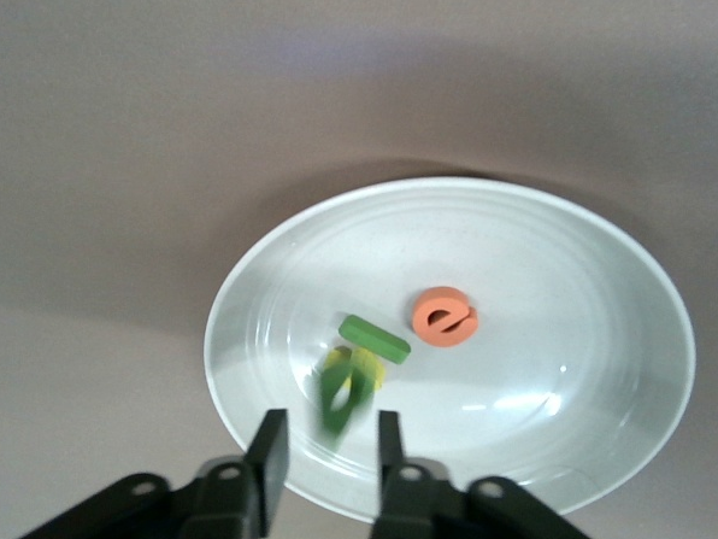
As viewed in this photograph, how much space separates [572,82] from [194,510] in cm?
16.4

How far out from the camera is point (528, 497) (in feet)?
0.350

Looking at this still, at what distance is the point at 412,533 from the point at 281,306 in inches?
4.92

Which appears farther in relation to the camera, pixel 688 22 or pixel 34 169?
pixel 34 169

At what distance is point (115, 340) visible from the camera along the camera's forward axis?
0.236 meters

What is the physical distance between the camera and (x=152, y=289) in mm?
216

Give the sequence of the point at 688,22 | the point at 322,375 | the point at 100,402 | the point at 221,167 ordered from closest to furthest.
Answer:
1. the point at 688,22
2. the point at 221,167
3. the point at 322,375
4. the point at 100,402

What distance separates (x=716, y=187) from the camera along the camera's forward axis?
0.162m

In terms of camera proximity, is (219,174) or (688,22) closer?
(688,22)

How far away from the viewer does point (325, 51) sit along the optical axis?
6.07 inches

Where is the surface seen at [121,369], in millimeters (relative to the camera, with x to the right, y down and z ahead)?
(-126, 53, 246)

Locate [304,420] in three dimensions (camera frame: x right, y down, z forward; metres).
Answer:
(-0.028, 0.077, 0.238)

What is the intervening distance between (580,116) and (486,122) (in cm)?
3.1

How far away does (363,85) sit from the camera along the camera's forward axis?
0.519 ft

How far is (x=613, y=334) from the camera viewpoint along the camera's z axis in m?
0.188

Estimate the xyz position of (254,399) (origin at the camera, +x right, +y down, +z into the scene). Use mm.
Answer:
(-50, 63, 225)

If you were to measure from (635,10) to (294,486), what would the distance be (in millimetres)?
245

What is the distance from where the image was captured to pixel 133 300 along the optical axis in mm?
221

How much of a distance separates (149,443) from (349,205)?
21.0 cm

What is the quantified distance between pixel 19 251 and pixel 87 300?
0.116 ft

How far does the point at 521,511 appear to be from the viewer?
0.330ft

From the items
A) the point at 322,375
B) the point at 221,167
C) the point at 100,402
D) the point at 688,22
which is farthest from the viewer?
the point at 100,402
